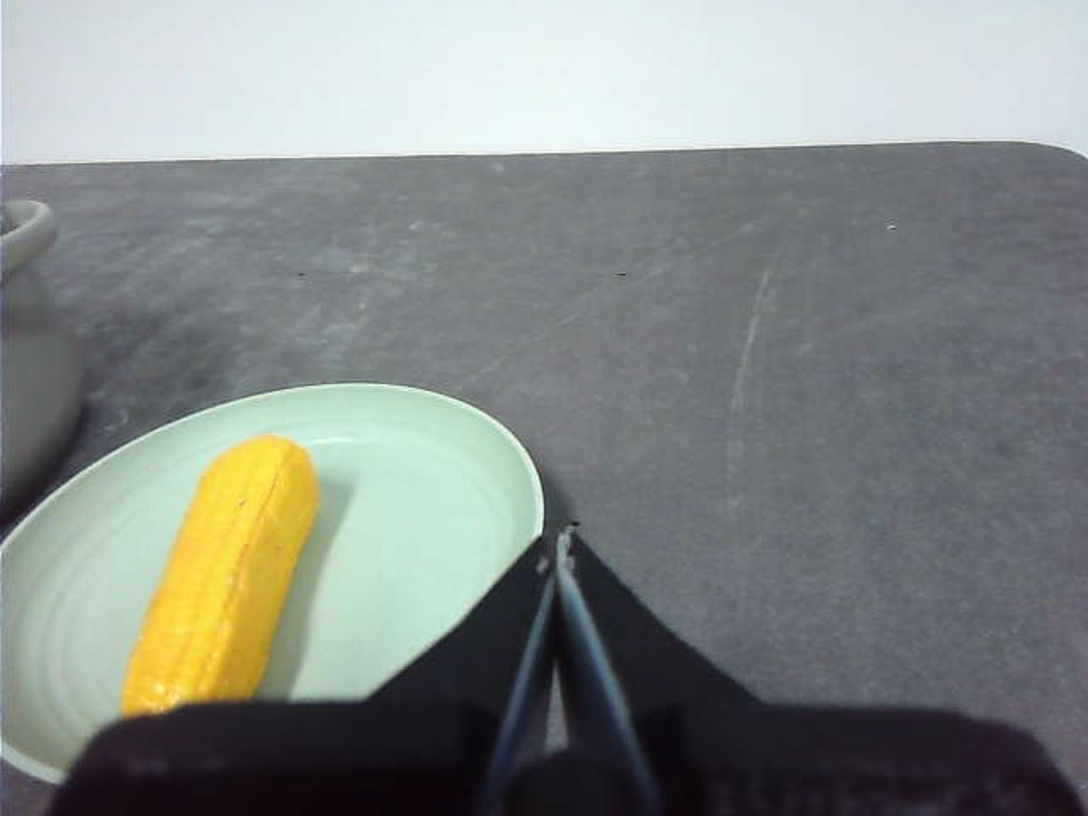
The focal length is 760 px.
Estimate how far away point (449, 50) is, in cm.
73.6
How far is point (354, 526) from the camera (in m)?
0.32
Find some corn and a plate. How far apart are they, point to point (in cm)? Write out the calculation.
Corn: at (213, 612), depth ~ 23.7 cm
Plate: at (432, 500), depth ~ 32.4 cm
Gap in the image plane ~ 5.8 cm
Depth gap = 32.4 - 23.7 = 8.7 cm
Distance = sqrt(gap in the image plane**2 + depth gap**2) = sqrt(5.8**2 + 8.7**2) = 10.5 cm
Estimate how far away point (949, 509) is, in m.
0.31
